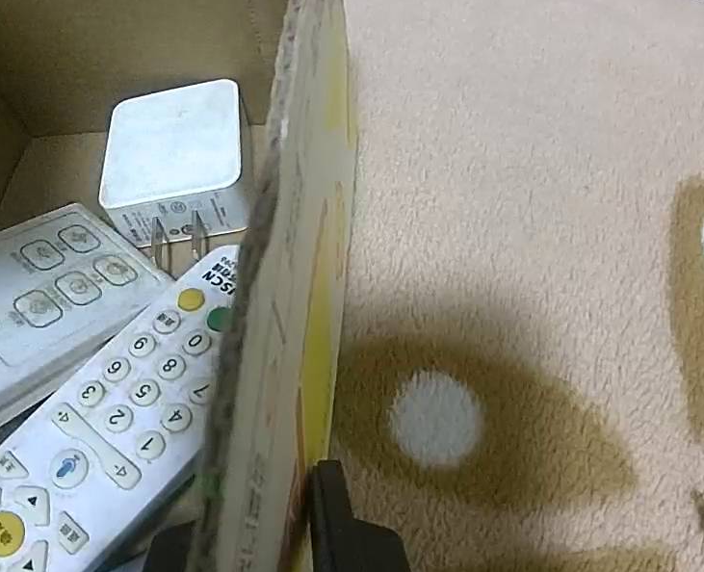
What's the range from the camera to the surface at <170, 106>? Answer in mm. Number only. 187
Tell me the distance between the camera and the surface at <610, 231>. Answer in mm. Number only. 192
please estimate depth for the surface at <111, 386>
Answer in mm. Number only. 141
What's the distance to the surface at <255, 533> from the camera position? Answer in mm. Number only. 69
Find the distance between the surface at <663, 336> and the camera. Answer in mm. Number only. 172
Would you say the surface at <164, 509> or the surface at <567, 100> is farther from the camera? surface at <567, 100>
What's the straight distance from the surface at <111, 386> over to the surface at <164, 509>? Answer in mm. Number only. 36
